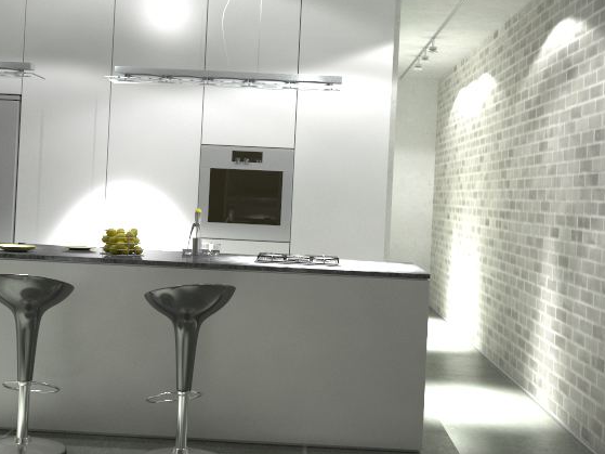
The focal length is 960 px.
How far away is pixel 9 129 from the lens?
23.3 ft

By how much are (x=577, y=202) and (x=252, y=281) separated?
219 cm

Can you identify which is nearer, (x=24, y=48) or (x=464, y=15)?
(x=24, y=48)

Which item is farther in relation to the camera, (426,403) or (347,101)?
(347,101)

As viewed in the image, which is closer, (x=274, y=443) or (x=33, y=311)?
(x=33, y=311)

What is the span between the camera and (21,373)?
484cm

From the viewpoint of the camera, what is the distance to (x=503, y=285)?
26.7ft

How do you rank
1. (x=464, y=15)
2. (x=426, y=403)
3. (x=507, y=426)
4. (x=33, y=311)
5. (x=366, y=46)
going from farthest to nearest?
1. (x=464, y=15)
2. (x=366, y=46)
3. (x=426, y=403)
4. (x=507, y=426)
5. (x=33, y=311)

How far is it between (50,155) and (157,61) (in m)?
1.07

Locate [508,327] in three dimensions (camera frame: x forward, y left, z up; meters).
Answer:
(7.92, -1.68, -0.82)

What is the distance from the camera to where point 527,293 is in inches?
287

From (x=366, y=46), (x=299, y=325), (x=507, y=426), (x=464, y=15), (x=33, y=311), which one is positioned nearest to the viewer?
(x=33, y=311)

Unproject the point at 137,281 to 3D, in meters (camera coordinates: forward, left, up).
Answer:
(5.28, 0.91, -0.30)

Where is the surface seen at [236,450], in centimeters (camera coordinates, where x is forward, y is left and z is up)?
(518, 35, -119)

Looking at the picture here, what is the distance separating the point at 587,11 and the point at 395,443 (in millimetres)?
2907

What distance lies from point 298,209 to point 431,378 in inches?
67.3

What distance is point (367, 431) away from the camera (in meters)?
5.30

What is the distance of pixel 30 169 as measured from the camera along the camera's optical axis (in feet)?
23.5

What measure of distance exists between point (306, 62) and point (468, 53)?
3.80 m

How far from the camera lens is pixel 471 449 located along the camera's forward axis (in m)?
5.47

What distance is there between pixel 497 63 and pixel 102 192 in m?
3.89

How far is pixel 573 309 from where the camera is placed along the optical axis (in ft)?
19.9

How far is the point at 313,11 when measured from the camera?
712 centimetres
